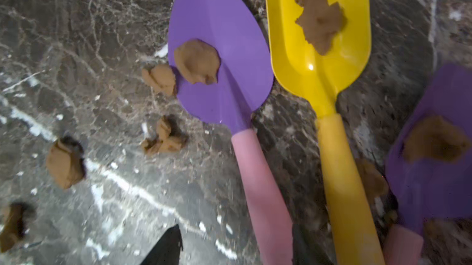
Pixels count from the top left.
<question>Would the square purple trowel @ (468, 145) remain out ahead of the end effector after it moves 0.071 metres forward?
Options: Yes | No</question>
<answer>No</answer>
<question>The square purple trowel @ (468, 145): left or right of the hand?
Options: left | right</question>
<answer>right</answer>
